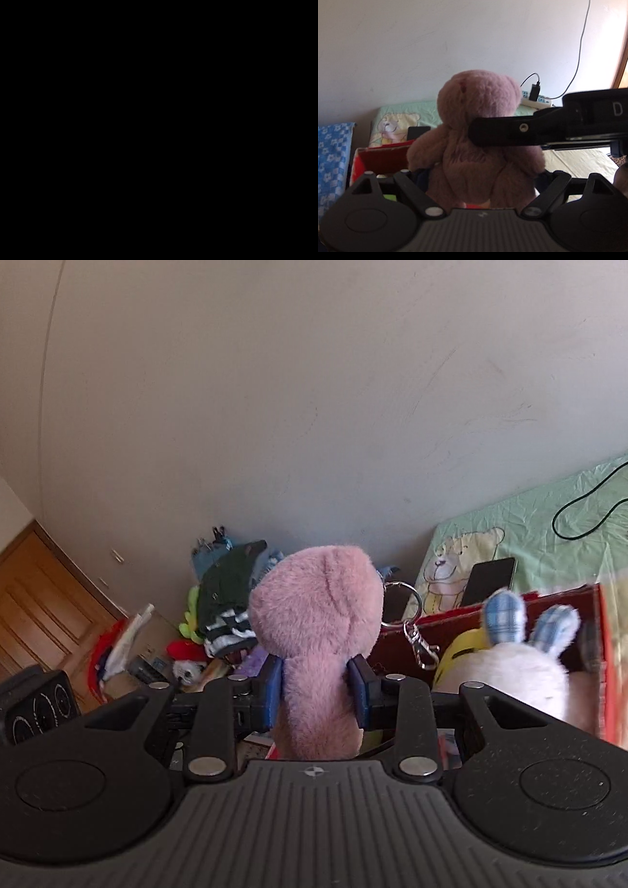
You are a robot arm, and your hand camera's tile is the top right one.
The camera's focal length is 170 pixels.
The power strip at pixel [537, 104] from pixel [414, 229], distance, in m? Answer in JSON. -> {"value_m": 0.714}
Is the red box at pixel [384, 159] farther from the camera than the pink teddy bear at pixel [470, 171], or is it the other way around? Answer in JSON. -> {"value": "red box"}
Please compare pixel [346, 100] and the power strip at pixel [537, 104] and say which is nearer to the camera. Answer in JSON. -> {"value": "pixel [346, 100]"}
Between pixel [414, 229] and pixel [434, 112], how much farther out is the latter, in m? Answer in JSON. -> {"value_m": 0.550}
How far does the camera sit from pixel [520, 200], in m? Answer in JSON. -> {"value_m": 0.104}
